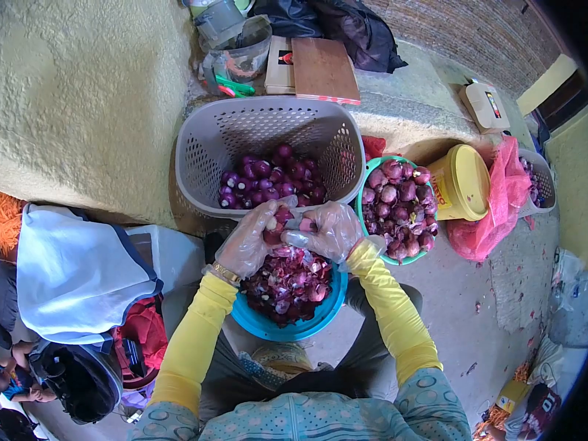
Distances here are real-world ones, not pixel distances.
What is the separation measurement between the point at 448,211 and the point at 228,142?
872mm

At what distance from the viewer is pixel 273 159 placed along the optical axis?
0.798 metres

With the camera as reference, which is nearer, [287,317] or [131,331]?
[131,331]

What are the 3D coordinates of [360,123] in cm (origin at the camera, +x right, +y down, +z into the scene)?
(21.9, -30.1, 65.2)

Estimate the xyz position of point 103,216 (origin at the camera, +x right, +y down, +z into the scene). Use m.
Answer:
(-0.425, -0.009, 0.379)

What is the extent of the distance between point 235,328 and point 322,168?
2.277ft

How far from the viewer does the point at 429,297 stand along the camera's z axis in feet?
2.927

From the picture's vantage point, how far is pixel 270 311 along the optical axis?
0.741 m

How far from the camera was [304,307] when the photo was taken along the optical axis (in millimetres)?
738

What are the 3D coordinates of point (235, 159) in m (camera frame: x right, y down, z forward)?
(-0.215, -0.230, 0.808)

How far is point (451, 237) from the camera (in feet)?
2.966

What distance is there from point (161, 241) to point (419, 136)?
35.28 inches

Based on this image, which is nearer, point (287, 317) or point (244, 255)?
point (244, 255)

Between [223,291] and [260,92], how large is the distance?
1.848 ft

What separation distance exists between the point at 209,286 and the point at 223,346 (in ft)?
0.524

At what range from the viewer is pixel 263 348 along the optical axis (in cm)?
73.3

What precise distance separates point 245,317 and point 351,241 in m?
0.485

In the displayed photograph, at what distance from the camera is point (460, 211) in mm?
662

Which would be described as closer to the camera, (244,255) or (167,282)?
(244,255)

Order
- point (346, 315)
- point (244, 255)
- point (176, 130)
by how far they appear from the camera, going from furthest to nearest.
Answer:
point (346, 315)
point (176, 130)
point (244, 255)

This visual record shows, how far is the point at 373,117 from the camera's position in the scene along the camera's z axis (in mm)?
624

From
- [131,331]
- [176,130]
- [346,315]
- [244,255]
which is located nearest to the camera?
[244,255]

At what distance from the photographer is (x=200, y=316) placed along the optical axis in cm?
30.9
